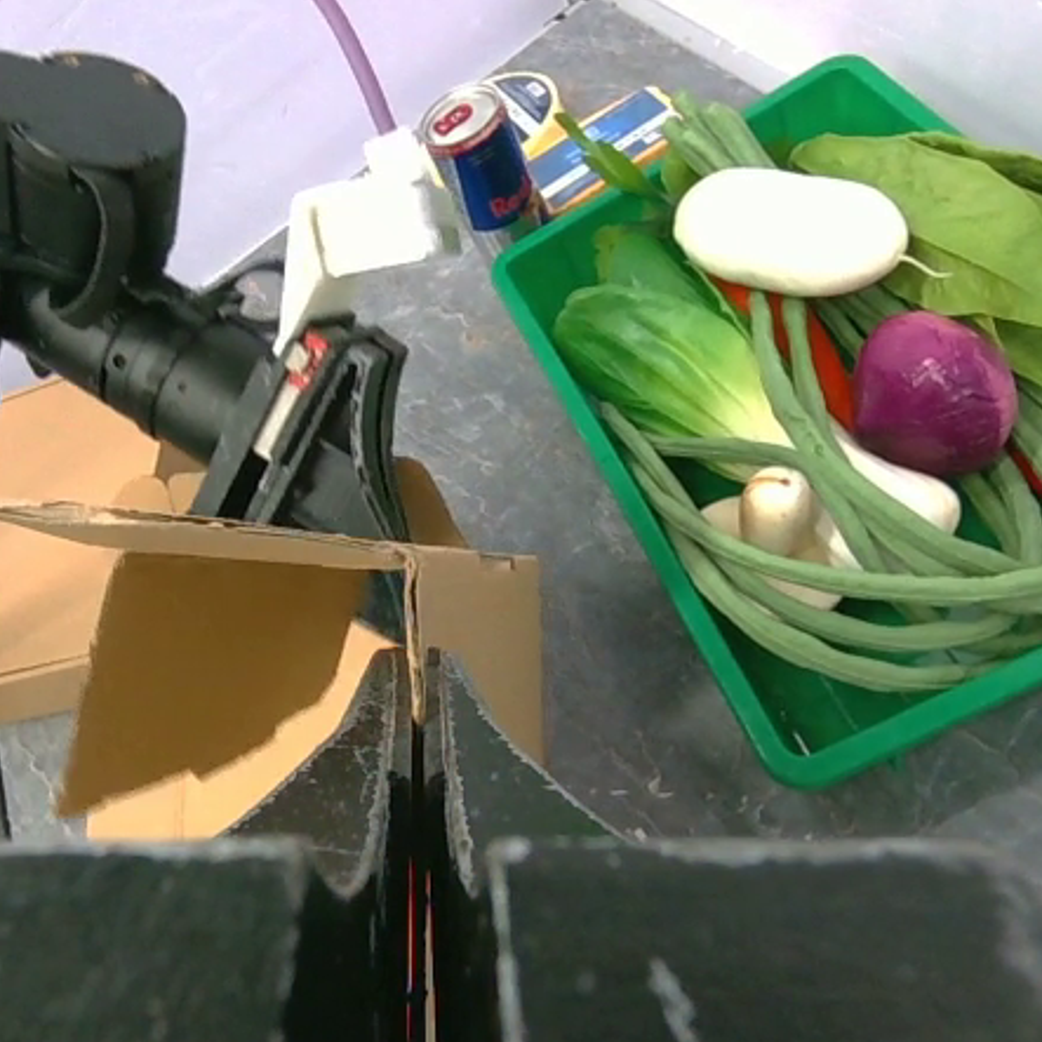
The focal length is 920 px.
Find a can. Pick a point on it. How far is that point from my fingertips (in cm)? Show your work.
Where the fingertips would meet: pixel (417, 669), depth: about 14.9 cm
Can: pixel (469, 137), depth: about 53.0 cm
Ahead = object depth - fingertip depth = 53.0 - 14.9 = 38.1 cm
Right of the fingertips: about 2.4 cm
Down from the fingertips: about -26.0 cm
Total distance = sqrt(ahead^2 + right^2 + down^2) = sqrt(38.1^2 + 2.4^2 + (-26.0)^2) = 46.2 cm
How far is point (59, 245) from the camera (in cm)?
30.4
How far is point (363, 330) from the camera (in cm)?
34.6
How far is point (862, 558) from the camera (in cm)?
37.9
